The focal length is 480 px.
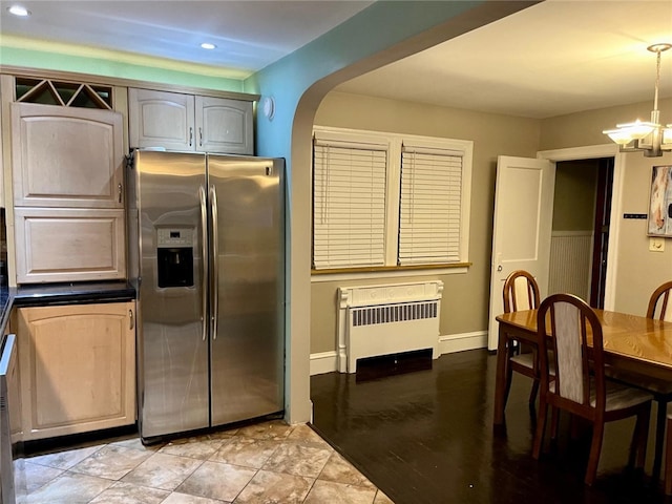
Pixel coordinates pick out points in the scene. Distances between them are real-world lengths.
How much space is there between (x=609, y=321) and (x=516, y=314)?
582 mm

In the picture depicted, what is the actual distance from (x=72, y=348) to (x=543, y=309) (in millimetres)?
2701

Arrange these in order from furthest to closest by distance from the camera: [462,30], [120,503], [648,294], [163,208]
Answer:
[648,294] → [163,208] → [120,503] → [462,30]

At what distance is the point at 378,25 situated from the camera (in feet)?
7.36

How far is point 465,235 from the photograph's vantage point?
484 centimetres

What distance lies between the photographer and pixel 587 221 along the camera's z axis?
5.88m

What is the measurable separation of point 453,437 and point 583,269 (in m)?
3.77

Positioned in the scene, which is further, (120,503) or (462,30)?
(120,503)

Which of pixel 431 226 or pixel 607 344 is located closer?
pixel 607 344

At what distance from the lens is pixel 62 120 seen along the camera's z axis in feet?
9.46

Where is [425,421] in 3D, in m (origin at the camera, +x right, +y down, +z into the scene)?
(0.62, 1.16, 3.30)

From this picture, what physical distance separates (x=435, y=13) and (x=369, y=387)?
9.41 feet

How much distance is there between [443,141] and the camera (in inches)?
179

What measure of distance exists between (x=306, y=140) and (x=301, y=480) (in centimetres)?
201

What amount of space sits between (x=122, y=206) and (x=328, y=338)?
2039 mm

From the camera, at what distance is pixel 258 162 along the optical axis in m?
3.02

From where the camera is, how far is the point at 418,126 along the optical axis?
14.7ft

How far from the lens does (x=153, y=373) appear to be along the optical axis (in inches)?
113

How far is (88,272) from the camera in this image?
10.00 feet

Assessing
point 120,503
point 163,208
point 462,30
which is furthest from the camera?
point 163,208

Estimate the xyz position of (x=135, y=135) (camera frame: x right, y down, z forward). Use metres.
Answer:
(-1.30, -0.75, 3.12)

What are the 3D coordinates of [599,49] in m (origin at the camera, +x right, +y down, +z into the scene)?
(1.60, -1.23, 2.93)
